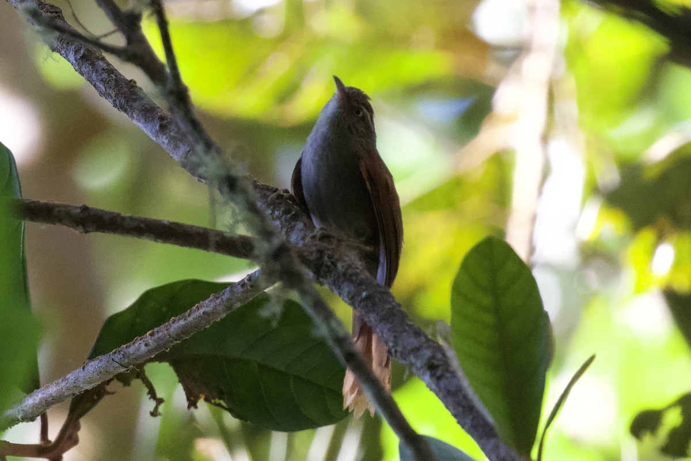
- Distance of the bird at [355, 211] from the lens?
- 33.0 centimeters.
